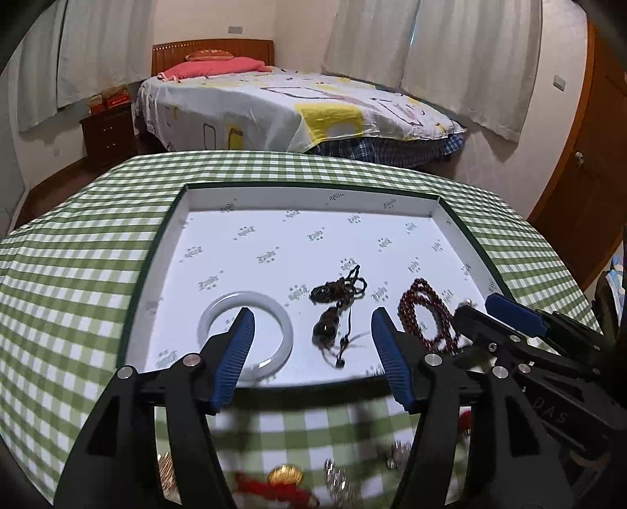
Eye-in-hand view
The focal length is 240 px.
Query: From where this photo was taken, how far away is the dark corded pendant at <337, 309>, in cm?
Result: 18.5 centimeters.
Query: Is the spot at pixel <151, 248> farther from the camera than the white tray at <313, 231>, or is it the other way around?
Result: The white tray at <313, 231>.
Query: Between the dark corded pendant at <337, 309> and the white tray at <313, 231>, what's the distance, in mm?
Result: 102 millimeters.
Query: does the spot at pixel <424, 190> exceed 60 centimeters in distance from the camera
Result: No.
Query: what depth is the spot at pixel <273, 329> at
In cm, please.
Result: 17.2 centimeters.
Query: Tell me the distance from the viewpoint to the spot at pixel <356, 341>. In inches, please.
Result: 6.8 inches.
